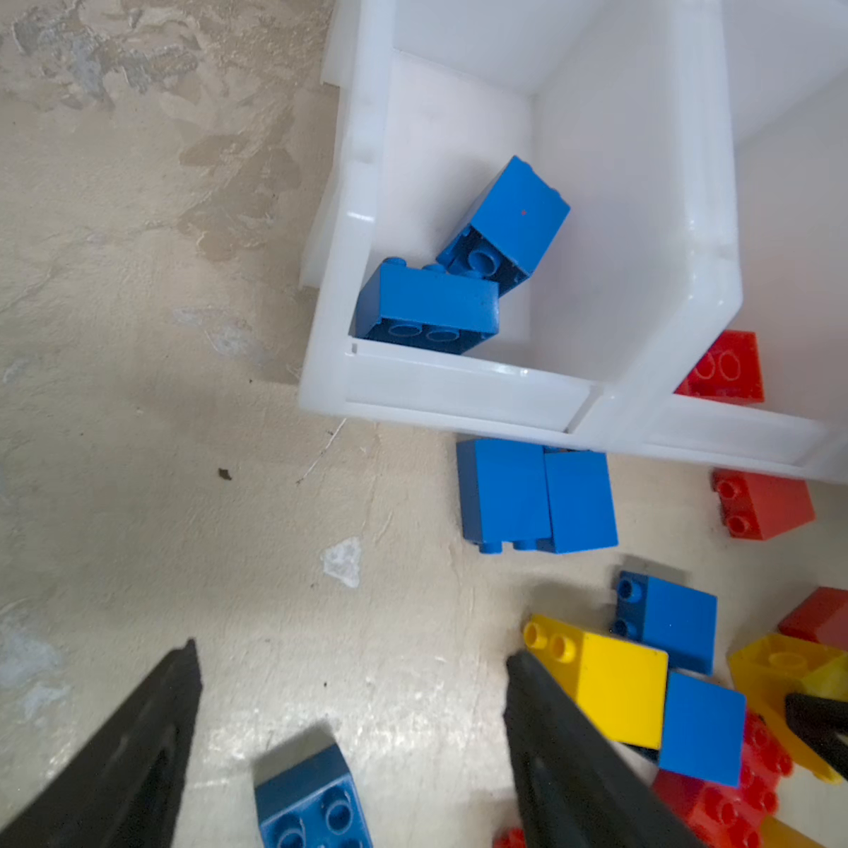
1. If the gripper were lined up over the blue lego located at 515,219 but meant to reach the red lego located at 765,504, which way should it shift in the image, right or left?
Right
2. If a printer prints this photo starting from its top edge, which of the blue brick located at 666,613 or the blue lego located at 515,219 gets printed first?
The blue lego
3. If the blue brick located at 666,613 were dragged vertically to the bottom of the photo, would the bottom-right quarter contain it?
Yes
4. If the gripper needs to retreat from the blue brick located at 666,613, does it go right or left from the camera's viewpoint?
Left
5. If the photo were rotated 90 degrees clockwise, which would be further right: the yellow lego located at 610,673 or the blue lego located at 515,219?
The blue lego
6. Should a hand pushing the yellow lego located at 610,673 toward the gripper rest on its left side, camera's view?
No
